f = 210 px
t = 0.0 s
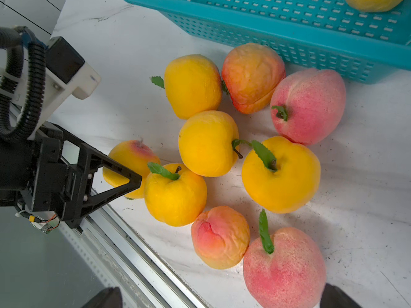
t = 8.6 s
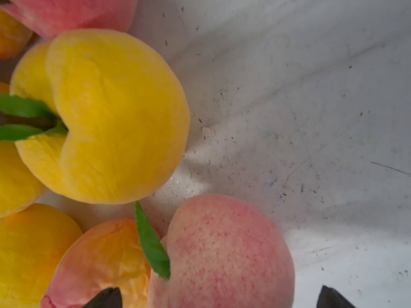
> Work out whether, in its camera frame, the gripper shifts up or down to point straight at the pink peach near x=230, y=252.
Up, in the camera frame.
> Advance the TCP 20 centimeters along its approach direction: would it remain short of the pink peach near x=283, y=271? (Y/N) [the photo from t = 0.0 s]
N
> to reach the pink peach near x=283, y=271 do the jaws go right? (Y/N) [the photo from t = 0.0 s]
Y
